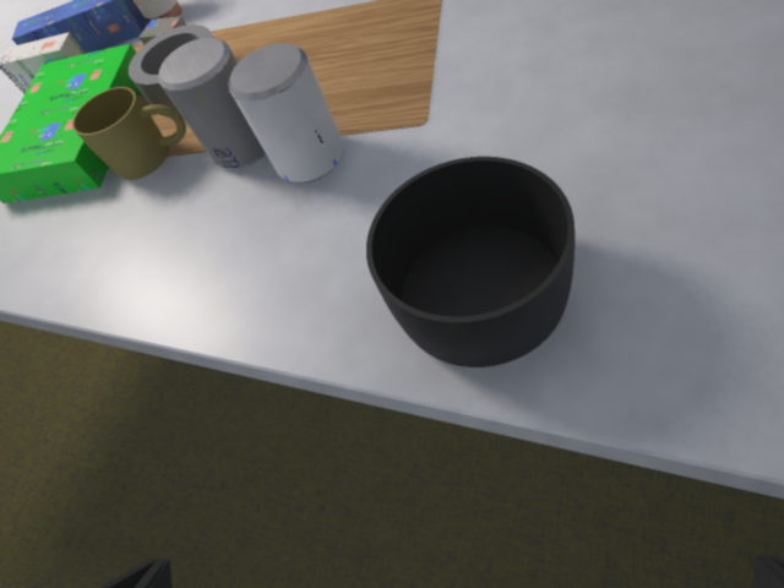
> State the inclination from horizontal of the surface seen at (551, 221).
87°.
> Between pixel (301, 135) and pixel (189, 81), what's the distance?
11.3 centimeters.
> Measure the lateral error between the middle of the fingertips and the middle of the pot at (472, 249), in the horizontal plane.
24.7 centimeters.
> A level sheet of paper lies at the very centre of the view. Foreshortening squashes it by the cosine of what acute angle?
37°.
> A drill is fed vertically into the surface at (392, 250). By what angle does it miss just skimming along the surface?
3°.
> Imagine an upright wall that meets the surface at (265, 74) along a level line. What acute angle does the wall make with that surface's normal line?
0°.
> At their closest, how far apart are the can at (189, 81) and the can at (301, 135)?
1.5 centimeters.
